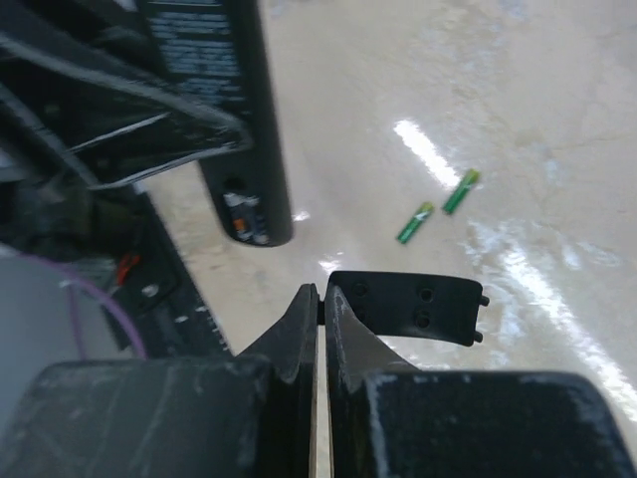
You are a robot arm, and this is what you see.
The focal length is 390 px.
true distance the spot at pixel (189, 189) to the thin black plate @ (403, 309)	37 centimeters
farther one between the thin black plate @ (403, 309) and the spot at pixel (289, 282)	The spot at pixel (289, 282)
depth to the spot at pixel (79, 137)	17 centimeters
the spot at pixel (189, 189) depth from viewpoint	46 centimeters
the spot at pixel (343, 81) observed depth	40 centimeters
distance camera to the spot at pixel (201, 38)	14 centimeters
